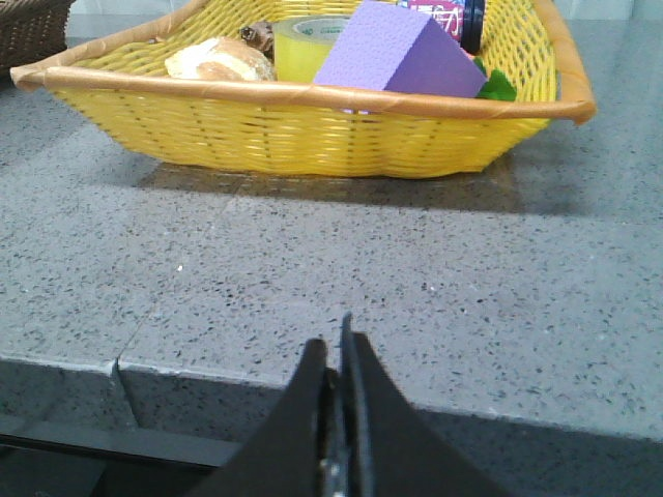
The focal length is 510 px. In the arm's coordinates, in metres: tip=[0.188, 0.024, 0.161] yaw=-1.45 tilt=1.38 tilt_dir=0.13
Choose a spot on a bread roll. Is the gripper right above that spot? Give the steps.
Bread roll: pixel (220, 61)
Where the gripper would land: below the image
Gap right in the image: about -0.072 m
Gap up in the image: about 0.256 m
Image right, in the arm's axes = (cos(yaw), sin(yaw)) = (cos(-1.45), sin(-1.45)) = (0.121, -0.993)
Image up, in the arm's axes = (-sin(yaw), cos(yaw)) = (0.993, 0.121)
Move = gap right * image right + gap up * image up = -0.072 * (0.121, -0.993) + 0.256 * (0.993, 0.121) = (0.245, 0.102) m
New position = tip + move = (0.188, 0.024) + (0.245, 0.102) = (0.433, 0.126) m
Distance to move = sqrt(0.245^2 + 0.102^2) = 0.265 m
Lined up (within 0.02 m)? 0.265 >= 0.02, so no
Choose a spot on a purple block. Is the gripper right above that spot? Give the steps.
Purple block: pixel (398, 57)
Where the gripper would land: below the image
Gap right in the image: about 0.033 m
Gap up in the image: about 0.179 m
Image right, in the arm's axes = (cos(yaw), sin(yaw)) = (cos(-1.45), sin(-1.45)) = (0.121, -0.993)
Image up, in the arm's axes = (-sin(yaw), cos(yaw)) = (0.993, 0.121)
Move = gap right * image right + gap up * image up = 0.033 * (0.121, -0.993) + 0.179 * (0.993, 0.121) = (0.182, -0.011) m
New position = tip + move = (0.188, 0.024) + (0.182, -0.011) = (0.370, 0.013) m
Distance to move = sqrt(0.182^2 + (-0.011)^2) = 0.182 m
Lined up (within 0.02 m)? 0.182 >= 0.02, so no
